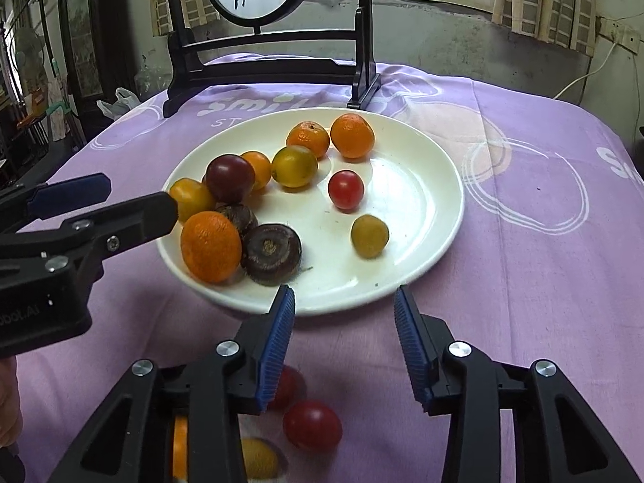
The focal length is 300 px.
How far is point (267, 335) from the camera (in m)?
0.088
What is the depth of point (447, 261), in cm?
20.7
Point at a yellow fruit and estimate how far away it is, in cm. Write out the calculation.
Position in the image: (294, 165)
Edge pixels: (271, 167), (317, 167)
Apparent size = 317 − 271 = 46 px
Physical size ≈ 3.9 cm
Distance = focal length × physical size ÷ apparent size = 300 × 3.9 ÷ 46 = 25.4 cm
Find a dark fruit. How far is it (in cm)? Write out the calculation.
Position in the image: (270, 247)
Edge pixels: (269, 285), (274, 223)
Apparent size = √((274 − 269)² + (285 − 223)²) = 62 px
Physical size ≈ 4.1 cm
Distance = focal length × physical size ÷ apparent size = 300 × 4.1 ÷ 62 = 19.8 cm
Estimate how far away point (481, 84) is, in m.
0.431
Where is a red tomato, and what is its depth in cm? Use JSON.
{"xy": [310, 423], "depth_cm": 11.5}
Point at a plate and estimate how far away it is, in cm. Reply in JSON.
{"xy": [414, 191], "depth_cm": 25.3}
